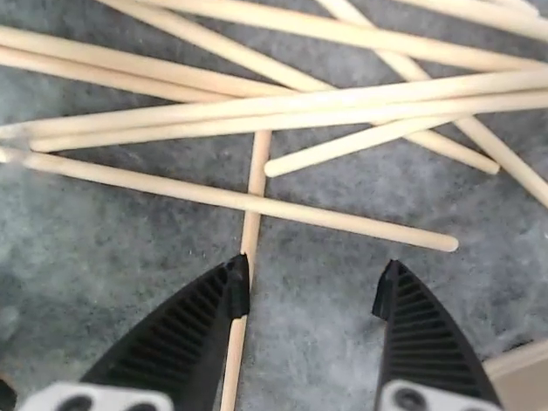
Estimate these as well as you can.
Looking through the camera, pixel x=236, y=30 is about 139 millimeters away.
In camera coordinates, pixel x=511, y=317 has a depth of 171 millimeters.
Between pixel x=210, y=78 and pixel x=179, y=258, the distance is 73 millimeters.
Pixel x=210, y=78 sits 139 millimeters from the camera.
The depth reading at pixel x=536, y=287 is 166 millimeters.
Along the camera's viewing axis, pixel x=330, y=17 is 139 millimeters out.
